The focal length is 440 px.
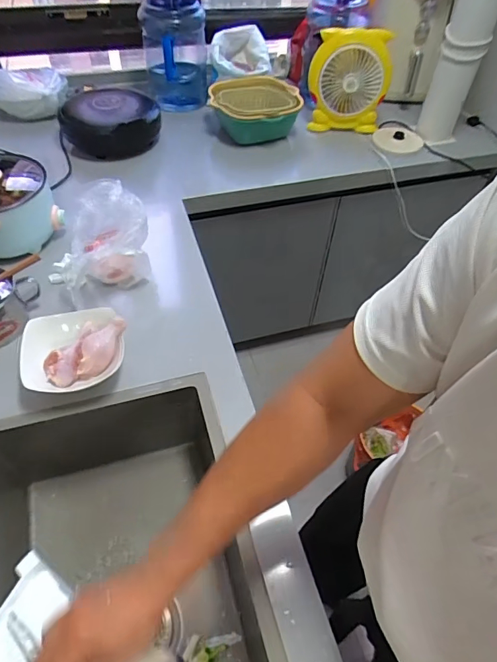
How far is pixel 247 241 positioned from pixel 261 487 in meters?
1.07

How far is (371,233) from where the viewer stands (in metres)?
1.70

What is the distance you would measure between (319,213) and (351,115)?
1.175ft

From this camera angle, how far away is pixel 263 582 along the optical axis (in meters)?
0.62

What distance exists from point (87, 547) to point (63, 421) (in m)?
0.25

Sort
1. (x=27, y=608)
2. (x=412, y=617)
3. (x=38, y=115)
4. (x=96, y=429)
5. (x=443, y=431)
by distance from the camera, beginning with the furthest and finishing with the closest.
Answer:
1. (x=38, y=115)
2. (x=96, y=429)
3. (x=27, y=608)
4. (x=412, y=617)
5. (x=443, y=431)

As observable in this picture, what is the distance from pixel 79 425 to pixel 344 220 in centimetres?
115.5

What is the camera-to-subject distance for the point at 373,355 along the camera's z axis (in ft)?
1.22

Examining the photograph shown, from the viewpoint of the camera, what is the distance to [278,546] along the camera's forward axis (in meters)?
0.66

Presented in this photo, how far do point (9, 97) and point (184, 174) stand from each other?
0.58 metres

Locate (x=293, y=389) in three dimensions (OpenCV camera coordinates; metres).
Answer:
(0.044, 0.058, 0.433)

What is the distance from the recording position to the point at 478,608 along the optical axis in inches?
13.41

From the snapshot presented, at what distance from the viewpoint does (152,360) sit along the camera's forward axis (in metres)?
0.88

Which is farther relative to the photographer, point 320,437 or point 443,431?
point 320,437

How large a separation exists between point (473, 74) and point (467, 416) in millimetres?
1557

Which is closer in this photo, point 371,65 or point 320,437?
point 320,437

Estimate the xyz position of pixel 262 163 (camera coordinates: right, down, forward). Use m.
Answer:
(0.049, -0.583, 1.532)

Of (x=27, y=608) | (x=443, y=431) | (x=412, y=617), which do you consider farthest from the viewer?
(x=27, y=608)

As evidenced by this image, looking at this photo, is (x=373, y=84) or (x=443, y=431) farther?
(x=373, y=84)

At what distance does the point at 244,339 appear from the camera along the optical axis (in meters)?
1.80

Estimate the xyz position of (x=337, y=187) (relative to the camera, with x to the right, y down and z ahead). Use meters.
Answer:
(0.269, -0.435, 1.334)

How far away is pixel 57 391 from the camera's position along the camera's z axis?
0.76 m

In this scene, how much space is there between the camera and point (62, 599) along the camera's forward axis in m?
0.50
